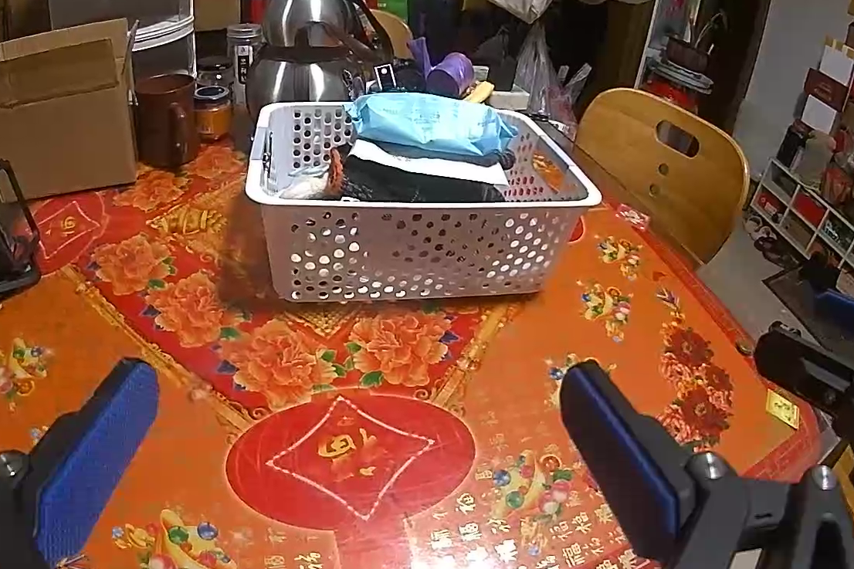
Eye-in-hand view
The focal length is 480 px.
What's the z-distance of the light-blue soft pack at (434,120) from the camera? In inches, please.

Its depth is about 15.8 in.

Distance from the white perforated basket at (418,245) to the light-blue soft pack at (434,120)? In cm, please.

Best guess: 11.1 cm.

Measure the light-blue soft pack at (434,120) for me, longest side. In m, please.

I'd put the light-blue soft pack at (434,120) at 0.140 m.

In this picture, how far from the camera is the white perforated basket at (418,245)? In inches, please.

The camera is 15.0 in from the white perforated basket at (418,245).

